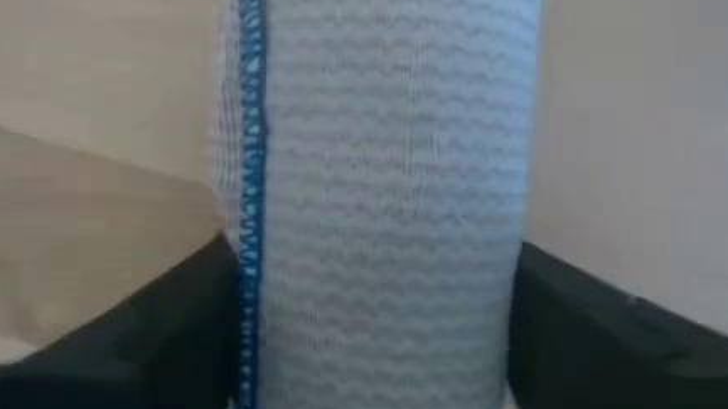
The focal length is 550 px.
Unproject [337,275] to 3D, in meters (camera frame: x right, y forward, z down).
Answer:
(-0.004, 0.083, 0.011)

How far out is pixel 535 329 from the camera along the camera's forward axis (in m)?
0.088

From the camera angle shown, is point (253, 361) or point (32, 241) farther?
point (32, 241)

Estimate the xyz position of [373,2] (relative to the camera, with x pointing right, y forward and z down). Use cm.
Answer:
(0.1, 7.8, -3.0)

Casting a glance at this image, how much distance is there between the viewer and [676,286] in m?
0.124

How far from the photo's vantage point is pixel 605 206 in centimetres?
12.2

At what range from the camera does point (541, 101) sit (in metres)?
0.118

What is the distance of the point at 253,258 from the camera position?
8.7 centimetres

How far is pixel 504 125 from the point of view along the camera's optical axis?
8.7 centimetres

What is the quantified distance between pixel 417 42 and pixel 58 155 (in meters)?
0.087

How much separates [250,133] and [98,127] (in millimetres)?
52

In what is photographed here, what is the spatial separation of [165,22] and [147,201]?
40 mm

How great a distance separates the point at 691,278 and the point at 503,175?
64 millimetres

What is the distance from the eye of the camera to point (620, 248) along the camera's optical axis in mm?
123

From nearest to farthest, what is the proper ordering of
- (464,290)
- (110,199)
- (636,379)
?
(636,379) < (464,290) < (110,199)

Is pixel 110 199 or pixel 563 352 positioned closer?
pixel 563 352

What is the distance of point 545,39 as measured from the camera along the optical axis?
0.116m

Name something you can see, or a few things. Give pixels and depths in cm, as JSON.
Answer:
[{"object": "white bandage roll", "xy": [381, 154], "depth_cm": 8.1}]
